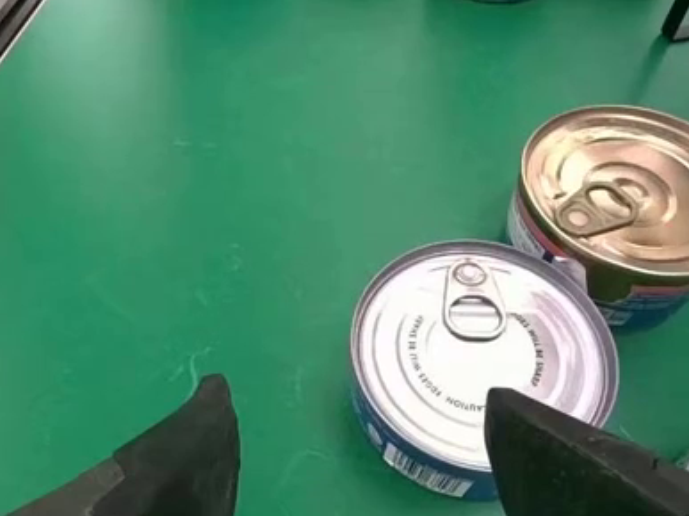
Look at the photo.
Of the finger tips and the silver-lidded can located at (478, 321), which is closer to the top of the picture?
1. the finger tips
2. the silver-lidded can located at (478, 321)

2

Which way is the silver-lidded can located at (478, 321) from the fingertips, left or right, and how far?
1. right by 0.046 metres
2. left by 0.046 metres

1

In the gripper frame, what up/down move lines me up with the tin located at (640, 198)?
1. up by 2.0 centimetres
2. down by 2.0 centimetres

1

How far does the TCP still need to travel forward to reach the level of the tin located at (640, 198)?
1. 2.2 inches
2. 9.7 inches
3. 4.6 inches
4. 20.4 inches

3

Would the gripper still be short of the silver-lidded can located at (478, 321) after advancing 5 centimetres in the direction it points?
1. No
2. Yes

2

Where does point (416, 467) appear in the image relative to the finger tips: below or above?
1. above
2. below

2

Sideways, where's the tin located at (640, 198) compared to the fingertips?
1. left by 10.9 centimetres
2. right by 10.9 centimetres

2

